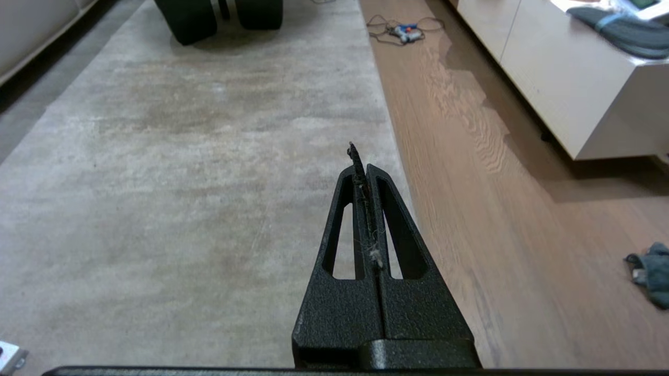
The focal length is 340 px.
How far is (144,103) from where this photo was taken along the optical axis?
1429mm

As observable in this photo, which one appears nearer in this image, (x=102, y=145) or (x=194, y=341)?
(x=194, y=341)

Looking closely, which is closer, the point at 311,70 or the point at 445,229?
the point at 445,229

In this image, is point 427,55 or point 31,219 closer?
point 31,219

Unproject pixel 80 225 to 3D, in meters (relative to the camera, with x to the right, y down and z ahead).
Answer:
(-0.761, 0.098, 1.009)

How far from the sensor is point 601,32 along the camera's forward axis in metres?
0.823

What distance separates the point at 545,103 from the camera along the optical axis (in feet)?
3.511

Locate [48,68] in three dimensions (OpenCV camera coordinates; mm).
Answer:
(-1420, -624, 1671)

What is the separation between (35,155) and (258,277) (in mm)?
1023

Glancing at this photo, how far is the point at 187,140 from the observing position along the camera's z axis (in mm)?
1252

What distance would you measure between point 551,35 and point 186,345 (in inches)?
51.99

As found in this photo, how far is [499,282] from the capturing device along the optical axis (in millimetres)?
845

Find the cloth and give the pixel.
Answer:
[651, 271]

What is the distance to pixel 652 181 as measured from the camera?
104.8cm

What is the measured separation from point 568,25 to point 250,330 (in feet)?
3.856

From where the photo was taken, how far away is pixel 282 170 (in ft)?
3.705

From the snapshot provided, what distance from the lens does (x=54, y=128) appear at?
1.332m

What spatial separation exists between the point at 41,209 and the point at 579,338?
1526 millimetres
